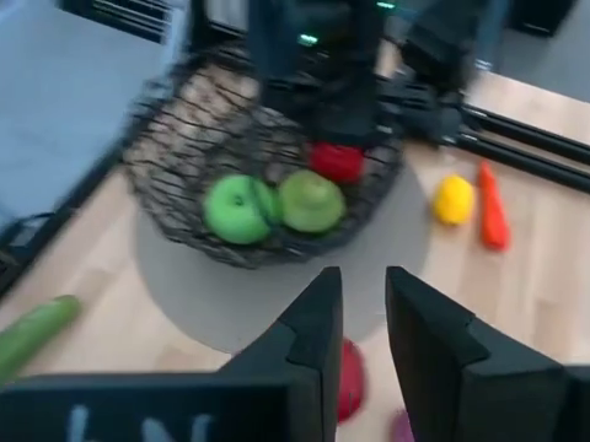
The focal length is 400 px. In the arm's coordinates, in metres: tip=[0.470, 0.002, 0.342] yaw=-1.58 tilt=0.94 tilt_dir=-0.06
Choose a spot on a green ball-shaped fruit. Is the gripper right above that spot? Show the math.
Green ball-shaped fruit: pixel (235, 221)
Going straight down, the gripper lands at: (315, 421)
Offset right in the picture ≈ -0.096 m
Offset up in the picture ≈ 0.184 m
Picture right, in the arm's axes = (cos(yaw), sin(yaw)) = (cos(-1.58), sin(-1.58)) = (-0.009, -1.000)
Picture up, in the arm's axes = (-sin(yaw), cos(yaw)) = (1.000, -0.009)
Move = offset right · picture right + offset up · picture up = -0.096 · (-0.009, -1.000) + 0.184 · (1.000, -0.009) = (0.185, 0.094) m
Goal = tip + move = (0.470, 0.002) + (0.185, 0.094) = (0.655, 0.096) m
Distance to move = √(0.185² + 0.094²) = 0.208 m
Lined up (within 0.02 m)? 0.208 ≥ 0.02, so no
